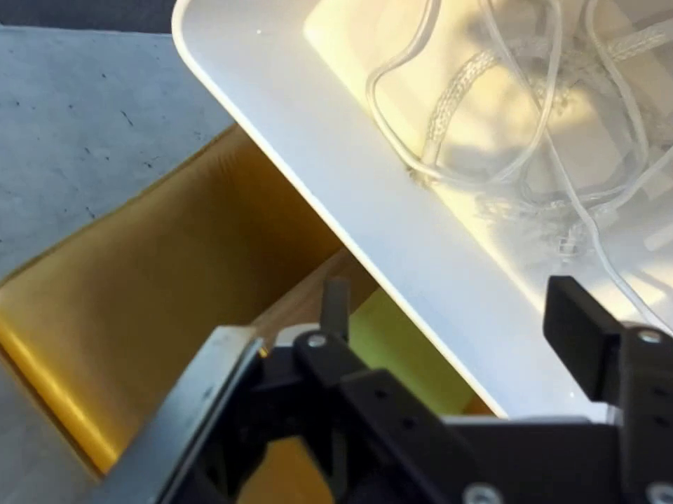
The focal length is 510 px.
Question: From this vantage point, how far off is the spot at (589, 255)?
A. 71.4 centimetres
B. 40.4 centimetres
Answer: B

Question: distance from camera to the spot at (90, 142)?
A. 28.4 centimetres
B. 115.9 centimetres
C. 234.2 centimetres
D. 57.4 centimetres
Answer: D

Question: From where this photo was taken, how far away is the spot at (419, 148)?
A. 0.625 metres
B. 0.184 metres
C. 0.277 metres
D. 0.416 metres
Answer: D

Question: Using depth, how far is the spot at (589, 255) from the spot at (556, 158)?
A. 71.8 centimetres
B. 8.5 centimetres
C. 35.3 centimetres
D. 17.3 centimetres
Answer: B

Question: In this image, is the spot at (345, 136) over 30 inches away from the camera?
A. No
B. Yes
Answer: A

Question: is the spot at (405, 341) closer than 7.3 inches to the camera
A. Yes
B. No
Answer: B

